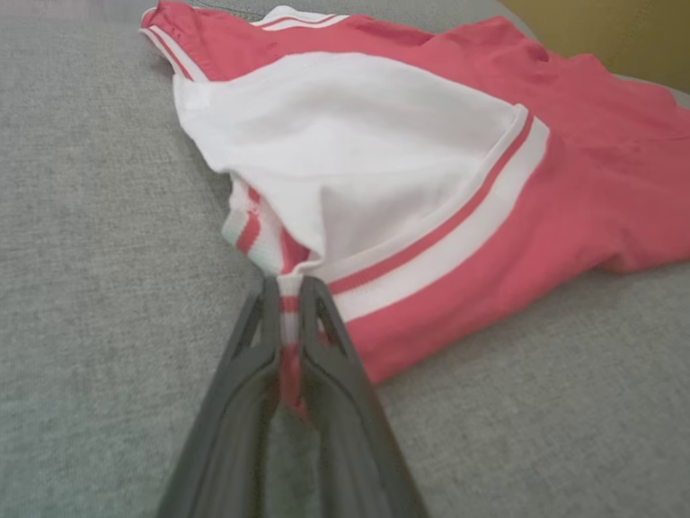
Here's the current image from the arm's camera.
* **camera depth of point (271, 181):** 122mm
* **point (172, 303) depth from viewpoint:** 107mm
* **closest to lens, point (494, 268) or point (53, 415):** point (53, 415)
